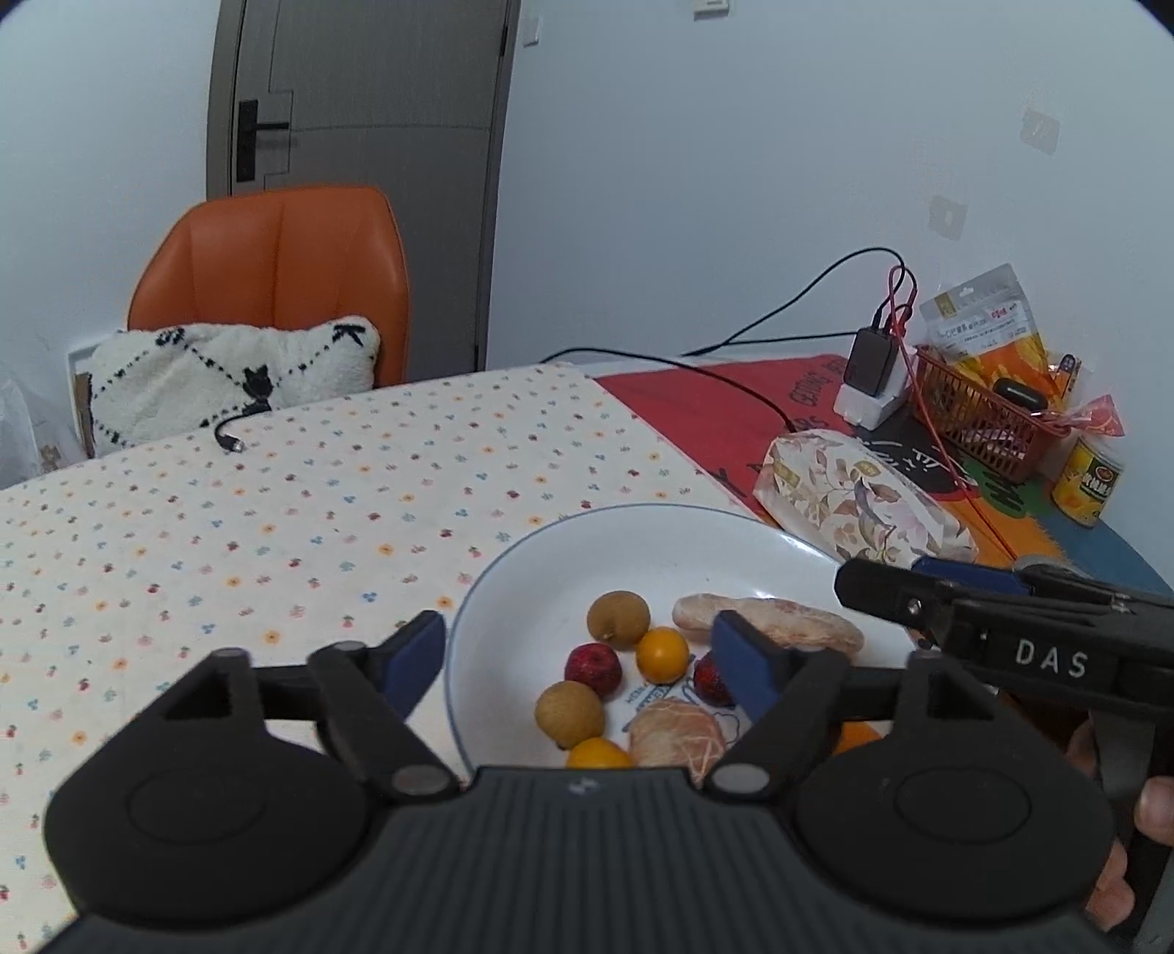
Not the length, the width: how wide is the small orange fruit in millimeters? A rough figure will do.
Answer:
Approx. 23 millimetres
Estimate depth: the white plate. Answer in millimeters. A rough figure will do.
Answer:
Approx. 233 millimetres
how far away is the floral tissue pack from the camera in this shot
Answer in millimeters. A rough figure will do.
Answer:
Approx. 285 millimetres
Is it the counter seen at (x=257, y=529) or the peeled citrus segment that's closer to the camera?
Answer:
The peeled citrus segment
